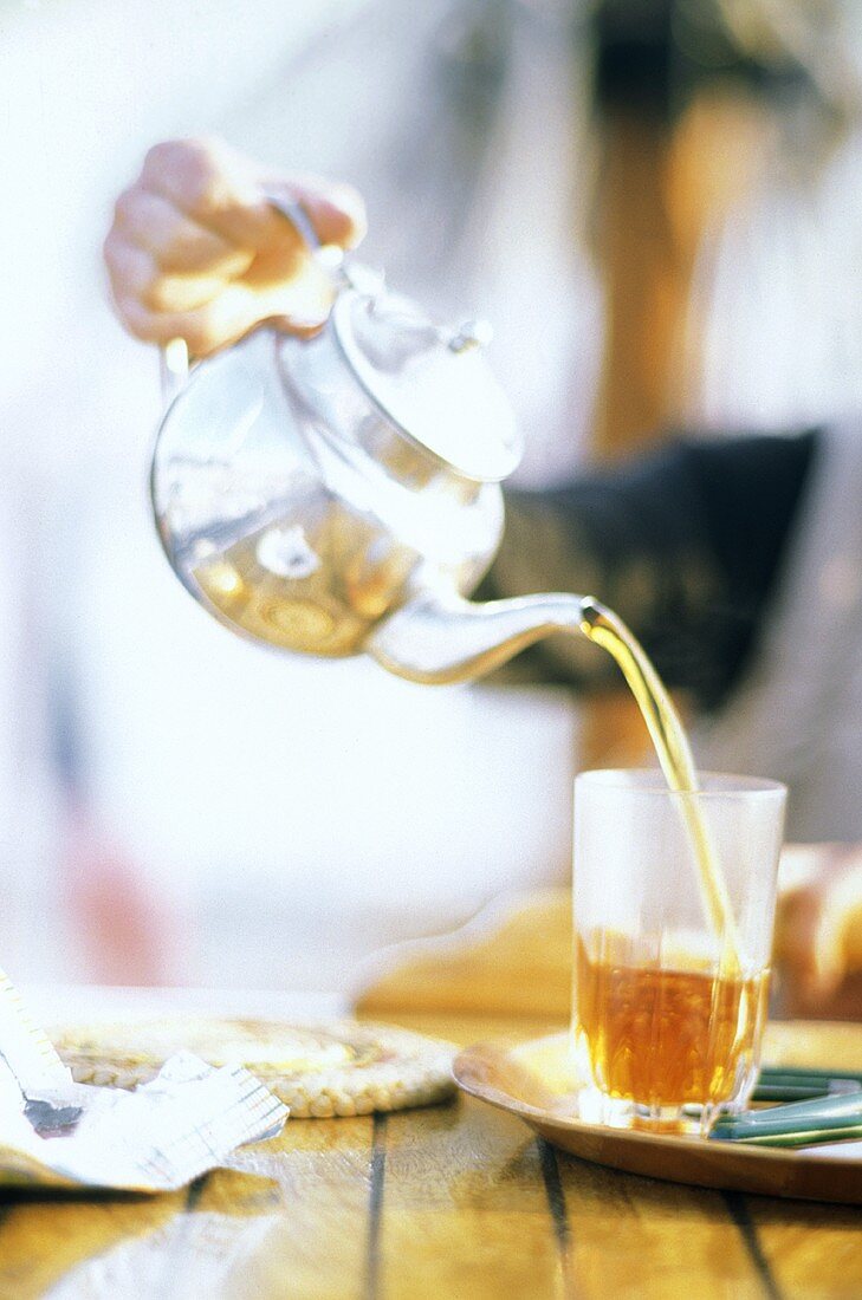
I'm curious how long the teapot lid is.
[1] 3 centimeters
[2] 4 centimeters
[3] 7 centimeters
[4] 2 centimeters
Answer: [3] 7 centimeters
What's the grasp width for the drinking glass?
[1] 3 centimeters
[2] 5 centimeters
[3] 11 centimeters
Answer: [2] 5 centimeters
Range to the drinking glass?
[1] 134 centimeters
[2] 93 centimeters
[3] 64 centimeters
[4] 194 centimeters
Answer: [3] 64 centimeters
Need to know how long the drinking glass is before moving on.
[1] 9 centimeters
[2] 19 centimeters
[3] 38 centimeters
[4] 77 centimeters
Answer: [1] 9 centimeters
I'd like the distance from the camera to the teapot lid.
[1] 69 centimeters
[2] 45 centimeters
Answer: [1] 69 centimeters
